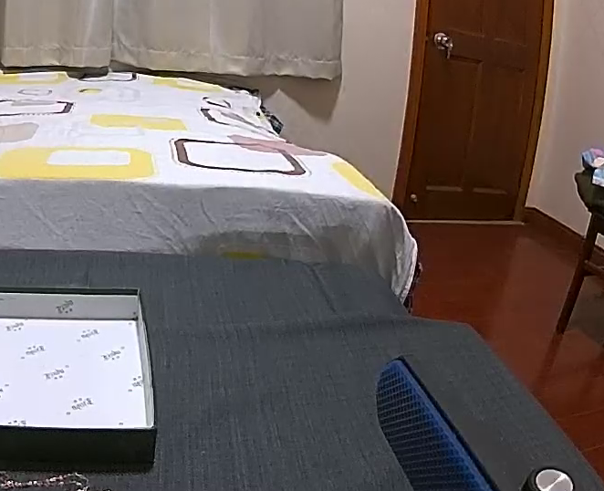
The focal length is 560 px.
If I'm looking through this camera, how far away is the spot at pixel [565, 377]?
156 cm
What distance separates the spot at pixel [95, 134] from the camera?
100 cm
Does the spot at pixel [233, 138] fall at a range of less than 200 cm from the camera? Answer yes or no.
yes
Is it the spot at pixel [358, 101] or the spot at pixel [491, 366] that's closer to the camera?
the spot at pixel [491, 366]
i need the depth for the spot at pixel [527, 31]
244 cm
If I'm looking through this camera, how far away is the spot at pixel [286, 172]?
90 cm
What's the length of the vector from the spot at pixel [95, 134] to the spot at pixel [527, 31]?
225 cm
